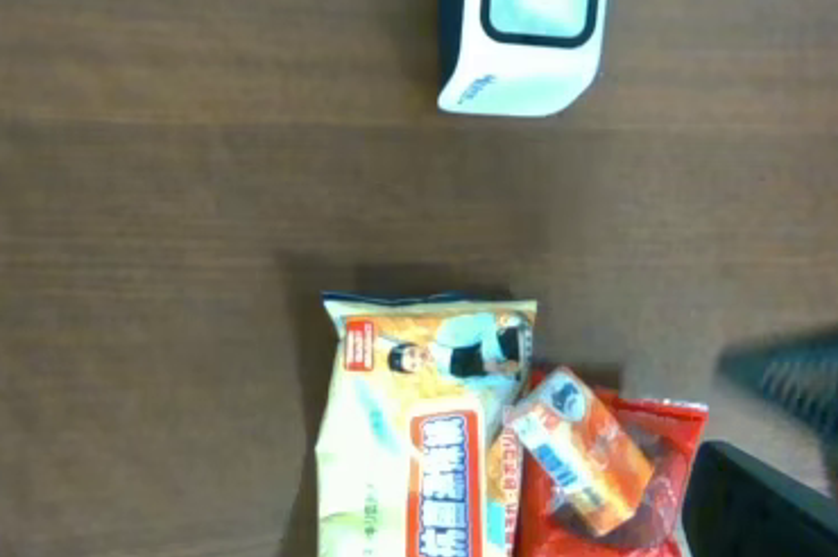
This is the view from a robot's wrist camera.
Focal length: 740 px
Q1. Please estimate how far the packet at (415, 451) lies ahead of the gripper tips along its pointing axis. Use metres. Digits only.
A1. 0.245

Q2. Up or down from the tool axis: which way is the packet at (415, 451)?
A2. down

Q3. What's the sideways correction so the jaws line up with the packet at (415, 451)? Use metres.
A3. 0.046 right

